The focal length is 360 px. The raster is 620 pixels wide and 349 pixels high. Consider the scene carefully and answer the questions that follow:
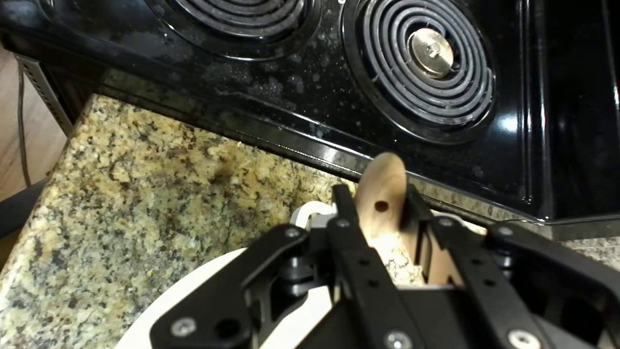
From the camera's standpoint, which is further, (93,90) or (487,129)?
(487,129)

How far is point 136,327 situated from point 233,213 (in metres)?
0.156

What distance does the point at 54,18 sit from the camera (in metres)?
0.274

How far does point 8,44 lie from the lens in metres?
0.280

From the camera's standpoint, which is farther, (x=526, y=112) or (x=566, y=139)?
(x=526, y=112)

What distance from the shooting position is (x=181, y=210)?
12.95 inches

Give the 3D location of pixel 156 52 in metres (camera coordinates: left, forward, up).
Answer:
(0.132, 0.302, 0.104)

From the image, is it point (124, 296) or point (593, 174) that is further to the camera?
point (593, 174)

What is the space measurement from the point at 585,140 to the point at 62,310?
21.50 inches

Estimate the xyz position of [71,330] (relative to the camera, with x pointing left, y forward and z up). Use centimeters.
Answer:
(18.6, 27.6, -12.1)

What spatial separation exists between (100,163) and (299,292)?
0.881ft

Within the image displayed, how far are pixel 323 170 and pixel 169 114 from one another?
168mm

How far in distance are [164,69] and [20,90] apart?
1067mm

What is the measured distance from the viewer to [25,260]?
0.276 m

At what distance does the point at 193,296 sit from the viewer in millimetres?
90

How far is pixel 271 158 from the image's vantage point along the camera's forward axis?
0.376m

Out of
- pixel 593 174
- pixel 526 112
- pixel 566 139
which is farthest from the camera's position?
pixel 526 112

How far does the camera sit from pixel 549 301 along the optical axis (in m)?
0.106

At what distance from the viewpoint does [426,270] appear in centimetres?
13.2

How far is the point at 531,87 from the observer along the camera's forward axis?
0.481 m

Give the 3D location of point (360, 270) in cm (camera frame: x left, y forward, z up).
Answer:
(-1.3, 9.4, -2.5)

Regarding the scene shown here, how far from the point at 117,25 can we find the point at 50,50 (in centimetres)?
5.3

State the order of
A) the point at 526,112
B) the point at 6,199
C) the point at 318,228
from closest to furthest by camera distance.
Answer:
the point at 318,228 < the point at 526,112 < the point at 6,199
